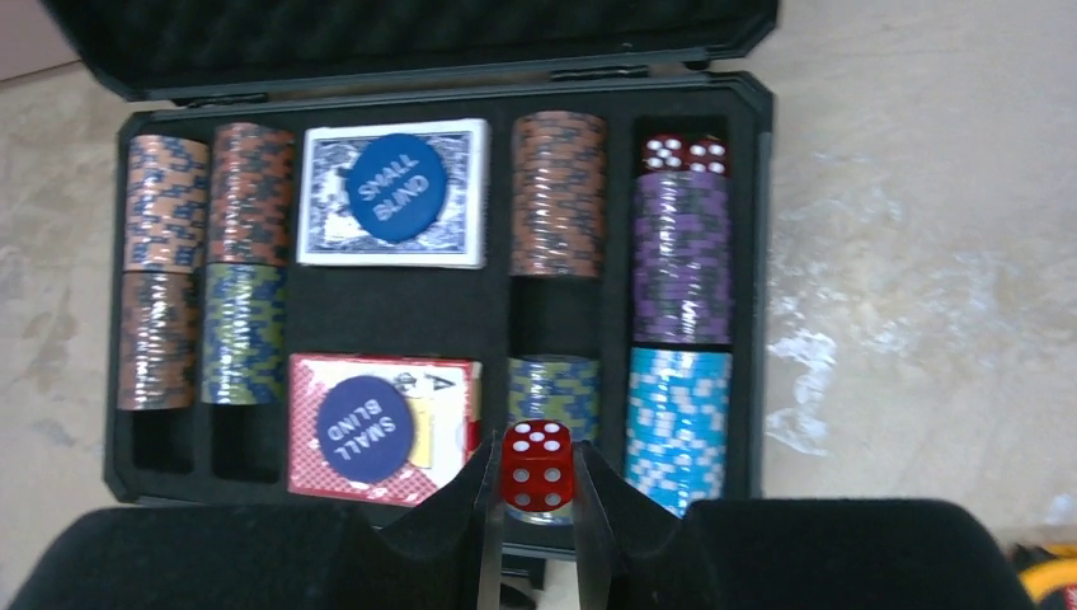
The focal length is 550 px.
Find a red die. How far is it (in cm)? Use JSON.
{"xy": [536, 445], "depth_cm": 13.7}
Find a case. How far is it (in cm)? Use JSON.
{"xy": [207, 54], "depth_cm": 27.8}
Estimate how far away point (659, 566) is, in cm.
3.8
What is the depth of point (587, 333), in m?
0.257
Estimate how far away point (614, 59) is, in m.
0.235
